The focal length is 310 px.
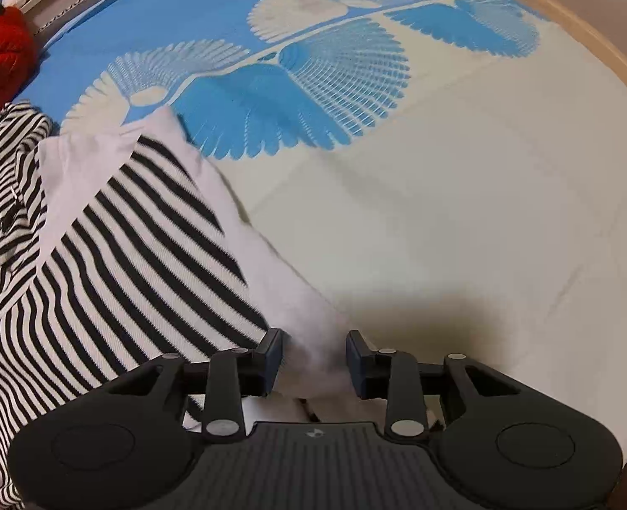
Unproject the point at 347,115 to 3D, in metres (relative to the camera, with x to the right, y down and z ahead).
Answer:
(0.025, -0.105, 0.218)

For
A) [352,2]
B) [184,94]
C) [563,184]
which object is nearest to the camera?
[563,184]

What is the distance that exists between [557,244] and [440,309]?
0.105 m

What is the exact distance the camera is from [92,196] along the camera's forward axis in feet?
0.700

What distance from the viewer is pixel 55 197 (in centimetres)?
22.1

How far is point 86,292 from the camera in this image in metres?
0.181

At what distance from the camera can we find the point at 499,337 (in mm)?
150

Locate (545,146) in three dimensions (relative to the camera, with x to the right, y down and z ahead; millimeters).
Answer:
(192, -92, 197)

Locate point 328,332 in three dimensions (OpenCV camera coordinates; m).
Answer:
(0.007, 0.037, 0.147)

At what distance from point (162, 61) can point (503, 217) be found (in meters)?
0.377

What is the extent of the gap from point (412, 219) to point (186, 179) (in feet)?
0.509

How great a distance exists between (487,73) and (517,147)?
101 millimetres

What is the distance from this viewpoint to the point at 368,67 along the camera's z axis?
9.48 inches

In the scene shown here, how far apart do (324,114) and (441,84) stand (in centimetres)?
11.2

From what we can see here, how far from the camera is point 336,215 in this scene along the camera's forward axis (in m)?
0.186

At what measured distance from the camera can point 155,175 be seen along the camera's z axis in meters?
0.212

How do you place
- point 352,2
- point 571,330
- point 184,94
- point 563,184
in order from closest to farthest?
point 571,330, point 563,184, point 184,94, point 352,2

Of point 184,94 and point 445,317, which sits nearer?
point 445,317

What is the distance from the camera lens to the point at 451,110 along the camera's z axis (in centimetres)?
21.4

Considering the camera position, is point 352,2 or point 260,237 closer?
point 260,237

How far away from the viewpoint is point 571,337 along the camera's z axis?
14.3cm

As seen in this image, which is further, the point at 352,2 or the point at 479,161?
the point at 352,2
